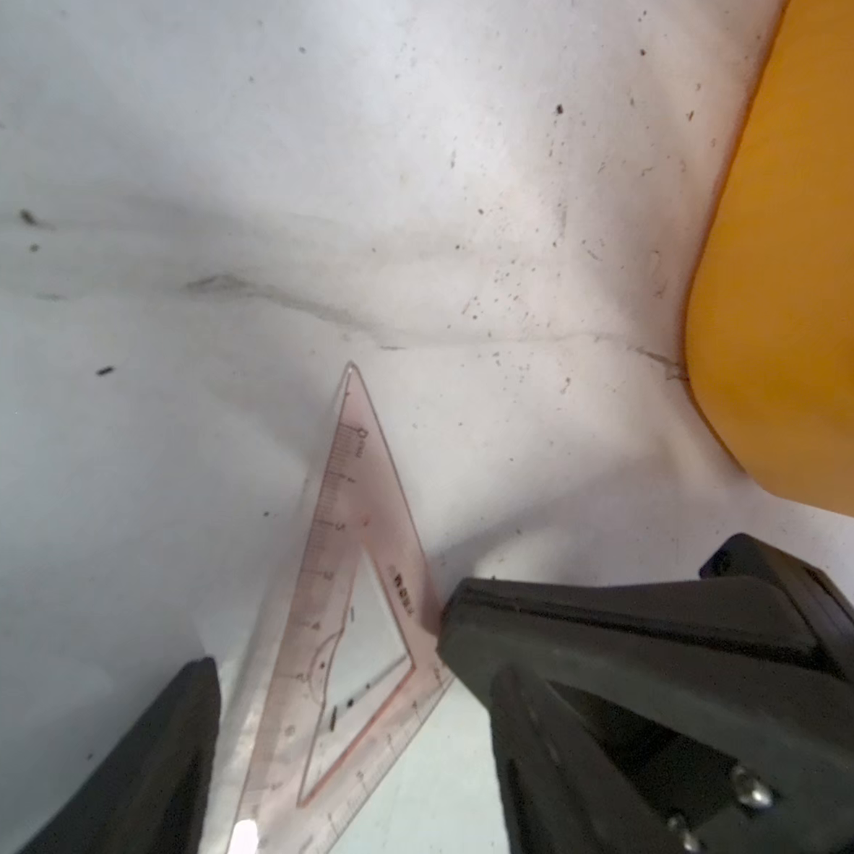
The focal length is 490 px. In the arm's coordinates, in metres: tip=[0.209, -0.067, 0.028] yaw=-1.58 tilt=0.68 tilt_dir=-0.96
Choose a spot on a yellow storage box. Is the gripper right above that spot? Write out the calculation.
Yellow storage box: pixel (804, 250)
Going straight down, the gripper lands at: (318, 646)
Gap right in the picture ≈ 0.155 m
Gap up in the picture ≈ 0.092 m
Picture right, in the arm's axes = (cos(yaw), sin(yaw)) = (cos(-1.58), sin(-1.58)) = (-0.009, -1.000)
Picture up, in the arm's axes = (-sin(yaw), cos(yaw)) = (1.000, -0.009)
Move = gap right · picture right + gap up · picture up = 0.155 · (-0.009, -1.000) + 0.092 · (1.000, -0.009) = (0.091, -0.156) m
Target = tip + move = (0.209, -0.067) + (0.091, -0.156) = (0.300, -0.223) m
Length of the move = √(0.091² + (-0.156)²) = 0.181 m
Lined up (within 0.02 m)? 0.181 ≥ 0.02, so no
